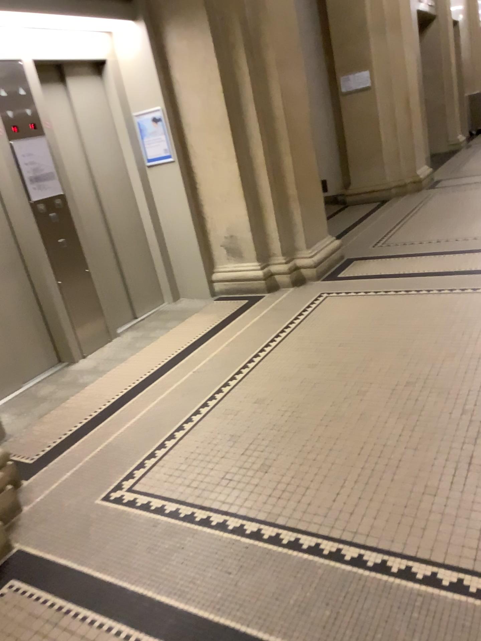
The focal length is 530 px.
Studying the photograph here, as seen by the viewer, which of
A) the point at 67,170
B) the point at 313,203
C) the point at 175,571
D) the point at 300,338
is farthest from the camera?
the point at 313,203

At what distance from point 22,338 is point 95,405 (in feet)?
3.35

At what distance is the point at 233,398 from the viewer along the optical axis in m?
3.03

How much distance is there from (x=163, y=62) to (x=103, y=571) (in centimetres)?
398

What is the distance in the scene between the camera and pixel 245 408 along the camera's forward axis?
289cm

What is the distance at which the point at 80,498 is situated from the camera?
2412 mm

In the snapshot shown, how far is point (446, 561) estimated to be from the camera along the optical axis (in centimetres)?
167

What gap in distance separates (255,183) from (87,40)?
5.80 feet

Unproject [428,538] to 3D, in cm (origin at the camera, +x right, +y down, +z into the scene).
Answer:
(63, 75, 177)

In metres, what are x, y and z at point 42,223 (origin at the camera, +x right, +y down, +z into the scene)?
(-1.45, -0.67, 3.88)

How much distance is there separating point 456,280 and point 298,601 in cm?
302

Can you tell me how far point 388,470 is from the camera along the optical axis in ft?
7.04

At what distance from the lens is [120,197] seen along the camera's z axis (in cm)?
475

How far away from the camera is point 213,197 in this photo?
476 cm

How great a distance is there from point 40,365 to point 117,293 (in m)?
1.02

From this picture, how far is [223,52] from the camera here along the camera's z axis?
4.28 metres

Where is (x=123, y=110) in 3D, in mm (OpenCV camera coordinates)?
(-1022, -1783, 4625)

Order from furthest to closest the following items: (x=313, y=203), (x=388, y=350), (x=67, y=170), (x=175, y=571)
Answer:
(x=313, y=203)
(x=67, y=170)
(x=388, y=350)
(x=175, y=571)

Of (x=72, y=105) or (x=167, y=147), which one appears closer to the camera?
(x=72, y=105)

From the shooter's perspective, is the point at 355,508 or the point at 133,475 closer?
the point at 355,508

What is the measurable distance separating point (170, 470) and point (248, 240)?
9.01 feet

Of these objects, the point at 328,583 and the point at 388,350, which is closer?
the point at 328,583

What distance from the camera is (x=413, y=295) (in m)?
3.93
